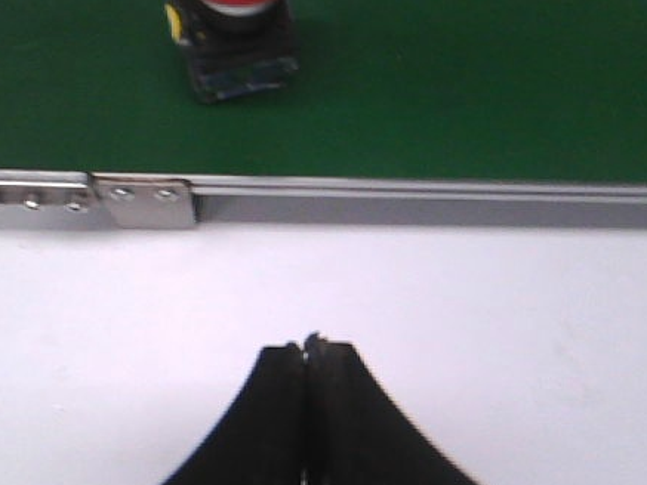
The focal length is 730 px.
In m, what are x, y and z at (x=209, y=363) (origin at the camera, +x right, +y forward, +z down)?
(-0.049, 0.312, 0.052)

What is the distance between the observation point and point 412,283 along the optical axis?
33.2cm

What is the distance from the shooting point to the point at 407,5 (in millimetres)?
282

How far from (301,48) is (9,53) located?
105 millimetres

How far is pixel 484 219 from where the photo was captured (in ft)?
1.13

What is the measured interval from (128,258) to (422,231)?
0.439 ft

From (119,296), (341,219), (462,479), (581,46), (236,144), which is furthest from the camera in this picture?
(341,219)

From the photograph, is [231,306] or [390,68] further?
[231,306]

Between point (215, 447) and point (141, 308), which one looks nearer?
point (215, 447)

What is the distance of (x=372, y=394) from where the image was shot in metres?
0.09

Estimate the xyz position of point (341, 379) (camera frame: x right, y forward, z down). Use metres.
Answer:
(0.002, 0.097, 0.018)

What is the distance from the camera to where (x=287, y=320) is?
1.053 feet

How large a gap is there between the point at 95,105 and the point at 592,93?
0.609 feet

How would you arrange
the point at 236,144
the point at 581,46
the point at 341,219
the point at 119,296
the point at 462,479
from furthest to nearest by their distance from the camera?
the point at 341,219 → the point at 119,296 → the point at 581,46 → the point at 236,144 → the point at 462,479

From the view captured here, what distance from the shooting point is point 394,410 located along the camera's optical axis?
89 millimetres

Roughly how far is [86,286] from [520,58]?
0.20m

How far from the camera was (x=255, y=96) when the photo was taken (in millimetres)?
266

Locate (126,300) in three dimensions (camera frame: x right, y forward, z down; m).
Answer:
(-0.085, 0.314, 0.025)

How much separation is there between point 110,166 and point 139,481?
13.2cm

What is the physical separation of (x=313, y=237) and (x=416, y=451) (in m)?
0.25

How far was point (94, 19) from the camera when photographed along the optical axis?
266 mm

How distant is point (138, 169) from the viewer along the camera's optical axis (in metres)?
0.26

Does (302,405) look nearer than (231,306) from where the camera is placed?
Yes
